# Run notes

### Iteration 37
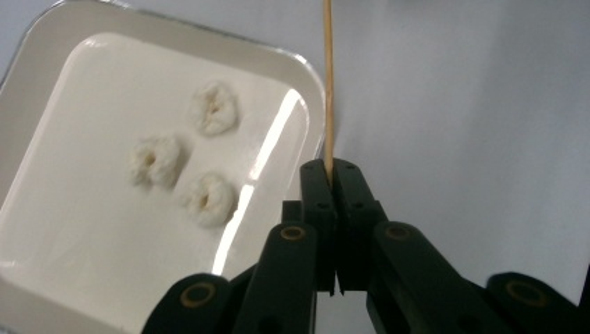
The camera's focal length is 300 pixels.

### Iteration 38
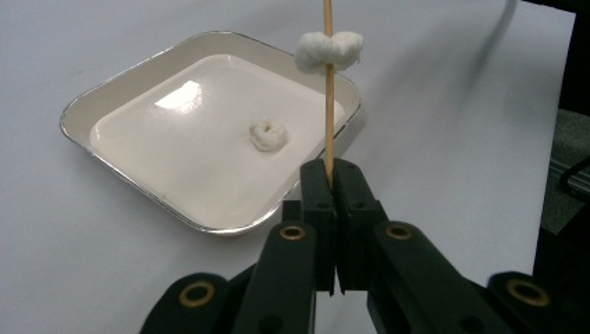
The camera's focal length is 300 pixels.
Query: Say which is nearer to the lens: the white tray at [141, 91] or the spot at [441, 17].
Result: the white tray at [141, 91]
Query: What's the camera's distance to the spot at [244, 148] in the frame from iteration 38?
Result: 7.6 inches
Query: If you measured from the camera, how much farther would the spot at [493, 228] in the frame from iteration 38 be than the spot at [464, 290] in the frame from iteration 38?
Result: 4.7 inches
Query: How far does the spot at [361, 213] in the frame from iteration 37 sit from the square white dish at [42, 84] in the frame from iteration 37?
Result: 6.7 inches
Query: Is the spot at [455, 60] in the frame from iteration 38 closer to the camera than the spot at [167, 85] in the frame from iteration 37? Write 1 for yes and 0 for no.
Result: 0
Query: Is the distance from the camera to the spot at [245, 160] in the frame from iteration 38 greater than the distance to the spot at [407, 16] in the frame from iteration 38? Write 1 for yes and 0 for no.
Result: 0
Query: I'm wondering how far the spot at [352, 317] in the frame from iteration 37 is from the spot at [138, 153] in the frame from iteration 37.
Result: 4.8 inches
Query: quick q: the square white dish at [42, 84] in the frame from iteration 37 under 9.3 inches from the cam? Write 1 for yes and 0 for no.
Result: 1
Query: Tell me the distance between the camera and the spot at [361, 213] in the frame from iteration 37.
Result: 3.0 inches
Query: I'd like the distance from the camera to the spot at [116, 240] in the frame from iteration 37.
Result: 5.7 inches
